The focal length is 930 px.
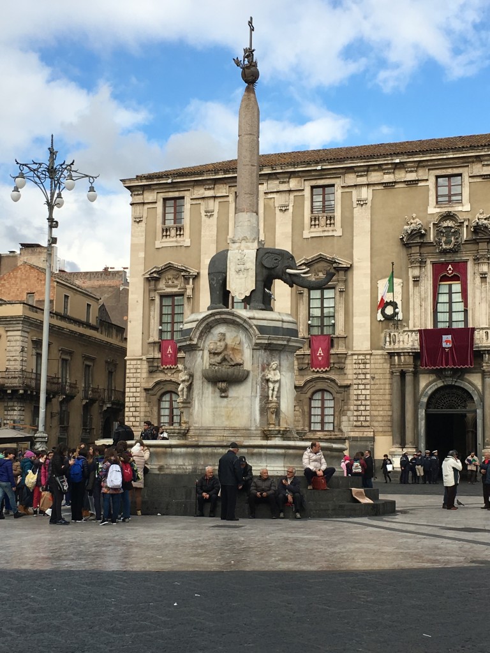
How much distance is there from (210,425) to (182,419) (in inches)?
33.7

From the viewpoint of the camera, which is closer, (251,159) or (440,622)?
(440,622)

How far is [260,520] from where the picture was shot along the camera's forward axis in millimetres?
16875

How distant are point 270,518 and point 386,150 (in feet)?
97.1

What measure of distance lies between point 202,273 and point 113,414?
17831 mm

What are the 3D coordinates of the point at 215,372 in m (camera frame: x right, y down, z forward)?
(-0.62, 0.97, 19.77)

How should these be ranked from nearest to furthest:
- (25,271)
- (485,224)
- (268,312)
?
(268,312) → (485,224) → (25,271)

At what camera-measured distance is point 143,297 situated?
44.5 meters

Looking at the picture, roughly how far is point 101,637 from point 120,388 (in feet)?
174

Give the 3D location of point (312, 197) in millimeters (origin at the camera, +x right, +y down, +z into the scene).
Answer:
(3144, -5977, 42938)

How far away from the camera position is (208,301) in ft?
143

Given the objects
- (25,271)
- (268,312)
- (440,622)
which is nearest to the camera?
(440,622)

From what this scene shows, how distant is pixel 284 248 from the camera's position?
139 feet

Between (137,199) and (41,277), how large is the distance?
435 inches

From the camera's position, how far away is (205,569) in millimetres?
10070

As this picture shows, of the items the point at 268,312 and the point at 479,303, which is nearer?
the point at 268,312

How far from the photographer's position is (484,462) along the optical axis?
981 inches

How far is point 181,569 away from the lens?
33.1ft

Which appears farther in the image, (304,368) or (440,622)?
(304,368)

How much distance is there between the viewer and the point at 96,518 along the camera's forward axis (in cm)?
1739

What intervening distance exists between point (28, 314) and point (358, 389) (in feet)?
60.5

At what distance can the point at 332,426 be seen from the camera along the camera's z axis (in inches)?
1613

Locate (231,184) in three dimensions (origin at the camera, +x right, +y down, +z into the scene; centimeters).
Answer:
(-65, -672, 4394)
